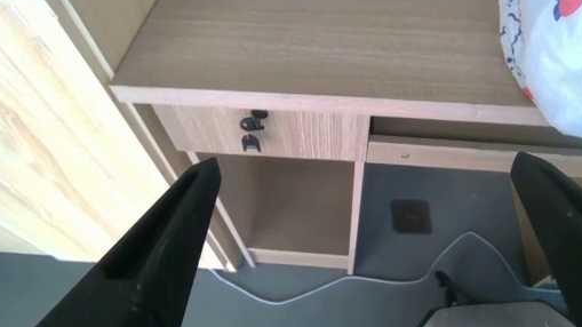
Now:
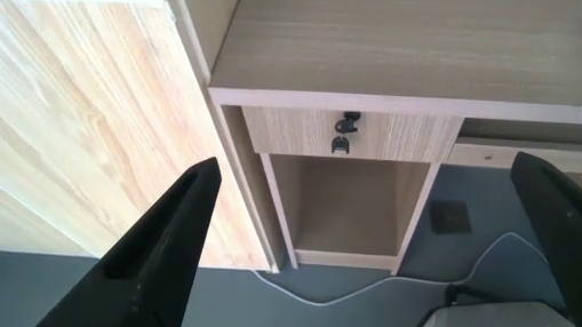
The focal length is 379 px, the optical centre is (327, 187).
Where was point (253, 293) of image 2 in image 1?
[208, 291]
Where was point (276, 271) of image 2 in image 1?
[232, 270]
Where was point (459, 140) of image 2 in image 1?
[371, 138]
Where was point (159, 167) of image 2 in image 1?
[86, 164]
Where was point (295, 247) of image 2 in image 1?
[248, 246]
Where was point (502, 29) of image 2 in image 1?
[414, 27]
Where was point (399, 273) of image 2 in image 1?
[355, 273]
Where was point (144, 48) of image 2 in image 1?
[36, 46]
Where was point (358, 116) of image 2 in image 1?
[265, 114]
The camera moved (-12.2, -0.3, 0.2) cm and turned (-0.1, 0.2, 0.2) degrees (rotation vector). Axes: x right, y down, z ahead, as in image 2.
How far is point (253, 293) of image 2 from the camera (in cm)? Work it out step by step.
Same point in image 1: (208, 291)
Lens distortion: small
Without the rotation = (208, 291) rotated by (0.1, -0.2, -0.2) degrees = (207, 291)
Shift in x = 207 - 253 = -46 px
Pixels from centre = 207 - 327 = -120 px
Depth = (focal length * move right - pixels from centre * move ahead) / shift = (379 * (-12.2) - (-120) * 0.2) / (-46) = (-4623.8 - (-24)) / (-46) = -4599.8 / (-46) = 100.0 cm
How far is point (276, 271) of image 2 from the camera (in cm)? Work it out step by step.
Same point in image 1: (232, 270)
Lens distortion: small
Without the rotation = (232, 270) rotated by (0.1, -0.2, -0.2) degrees = (231, 270)
Shift in x = 231 - 276 = -45 px
Pixels from centre = 231 - 327 = -96 px
Depth = (focal length * move right - pixels from centre * move ahead) / shift = (379 * (-12.2) - (-96) * 0.2) / (-45) = (-4623.8 - (-19.2)) / (-45) = -4604.6 / (-45) = 102.3 cm
